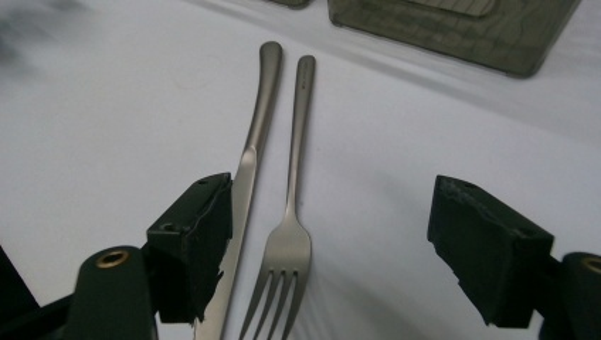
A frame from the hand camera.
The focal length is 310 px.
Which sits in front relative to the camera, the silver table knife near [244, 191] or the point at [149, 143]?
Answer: silver table knife near [244, 191]
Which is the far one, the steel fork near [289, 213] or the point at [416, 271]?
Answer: steel fork near [289, 213]
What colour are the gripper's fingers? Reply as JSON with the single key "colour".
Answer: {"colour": "black"}
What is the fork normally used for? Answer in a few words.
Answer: Picking up food to eat
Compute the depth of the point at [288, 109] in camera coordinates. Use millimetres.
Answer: 204
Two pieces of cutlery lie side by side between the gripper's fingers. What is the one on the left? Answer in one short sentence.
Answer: The one on the left is a table knife.
